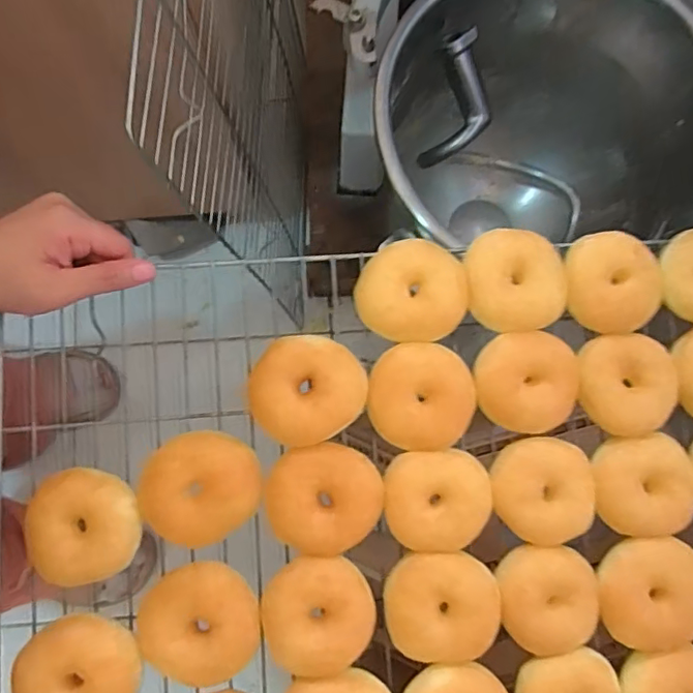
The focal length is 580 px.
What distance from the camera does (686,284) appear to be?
394 millimetres

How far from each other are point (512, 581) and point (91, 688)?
0.255m

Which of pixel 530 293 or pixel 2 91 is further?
pixel 2 91

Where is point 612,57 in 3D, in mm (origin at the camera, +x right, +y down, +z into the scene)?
(290, -315, 630)

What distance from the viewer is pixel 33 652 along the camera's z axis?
32.5 centimetres

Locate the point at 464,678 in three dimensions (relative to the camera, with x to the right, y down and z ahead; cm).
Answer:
(7.2, 20.1, 35.1)

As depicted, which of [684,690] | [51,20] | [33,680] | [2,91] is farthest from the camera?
[2,91]

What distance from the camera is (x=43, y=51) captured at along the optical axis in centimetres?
55.0

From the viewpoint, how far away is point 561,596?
36.4 centimetres

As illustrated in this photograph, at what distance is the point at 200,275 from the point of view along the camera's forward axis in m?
0.878

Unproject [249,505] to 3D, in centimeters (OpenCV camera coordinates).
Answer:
(-5.9, 9.7, 35.4)

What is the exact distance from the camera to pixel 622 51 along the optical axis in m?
0.620

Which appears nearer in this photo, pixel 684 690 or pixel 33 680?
pixel 33 680

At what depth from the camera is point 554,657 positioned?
0.364m

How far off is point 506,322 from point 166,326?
0.642m

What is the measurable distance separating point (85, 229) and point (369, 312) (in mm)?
184

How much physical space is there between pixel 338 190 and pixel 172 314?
1.049 ft

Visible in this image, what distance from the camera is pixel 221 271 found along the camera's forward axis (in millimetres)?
880

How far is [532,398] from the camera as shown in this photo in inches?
14.52

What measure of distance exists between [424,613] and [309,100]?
752 mm

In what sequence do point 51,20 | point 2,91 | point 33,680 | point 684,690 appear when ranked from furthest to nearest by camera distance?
point 2,91
point 51,20
point 684,690
point 33,680

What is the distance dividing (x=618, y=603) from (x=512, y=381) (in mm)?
156

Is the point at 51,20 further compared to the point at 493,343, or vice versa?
the point at 51,20
